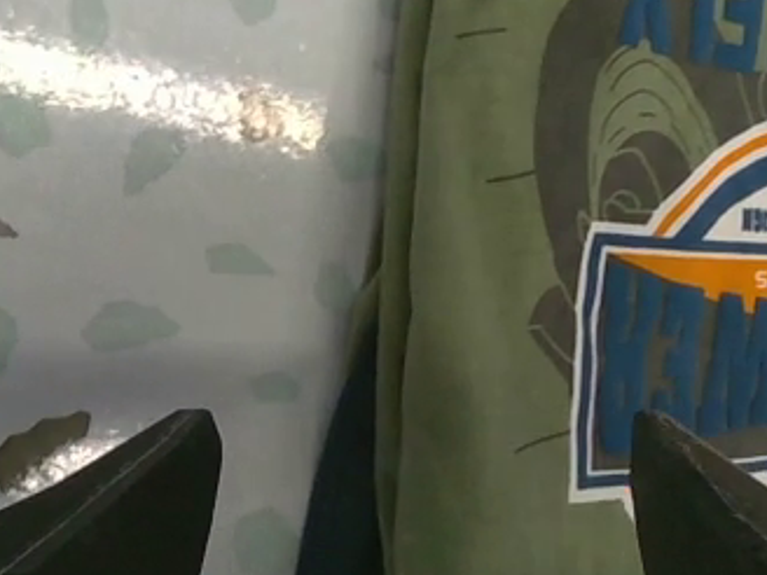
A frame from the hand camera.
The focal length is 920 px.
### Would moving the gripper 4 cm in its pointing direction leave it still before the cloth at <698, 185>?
yes

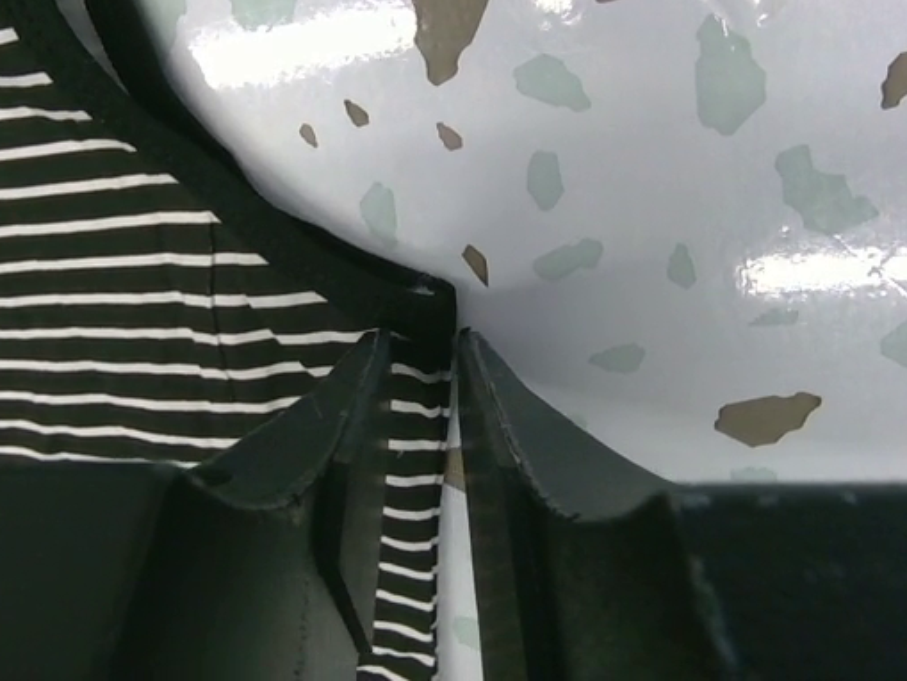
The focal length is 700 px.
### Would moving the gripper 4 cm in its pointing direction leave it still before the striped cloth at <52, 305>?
no

